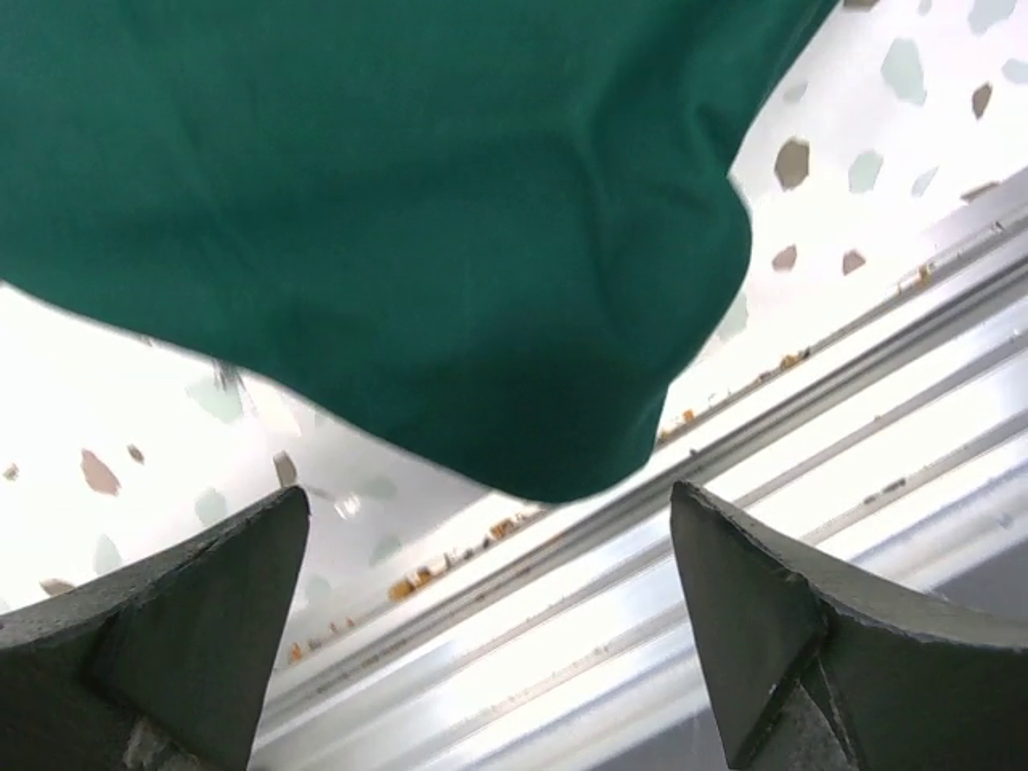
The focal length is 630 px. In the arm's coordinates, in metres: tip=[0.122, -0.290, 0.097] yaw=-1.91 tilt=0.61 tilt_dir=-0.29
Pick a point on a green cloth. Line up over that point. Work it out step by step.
Green cloth: at (455, 217)
Spot straight below the gripper: (495, 463)
Gap right in the image ~ -0.010 m
Gap up in the image ~ 0.063 m
Image right, in the arm's axes = (cos(yaw), sin(yaw)) = (cos(-1.91), sin(-1.91)) = (-0.333, -0.943)
Image up, in the arm's axes = (-sin(yaw), cos(yaw)) = (0.943, -0.333)
Move = gap right * image right + gap up * image up = -0.010 * (-0.333, -0.943) + 0.063 * (0.943, -0.333) = (0.063, -0.012) m
New position = tip + move = (0.122, -0.290) + (0.063, -0.012) = (0.185, -0.302) m
Length of the move = sqrt(0.063**2 + (-0.012)**2) = 0.064 m
Lined up to begin with (within 0.02 m)? 0.064 >= 0.02, so no
